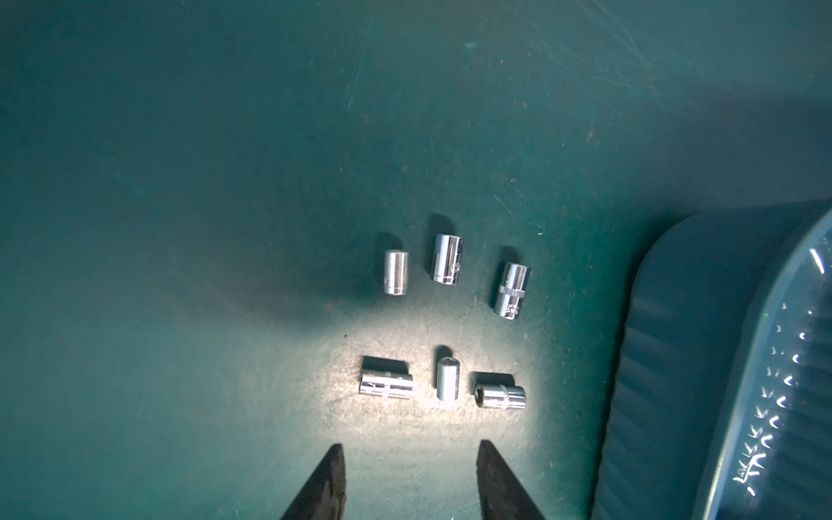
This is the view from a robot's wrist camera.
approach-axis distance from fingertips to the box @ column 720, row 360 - 0.8 inches
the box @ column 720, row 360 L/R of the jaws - Right
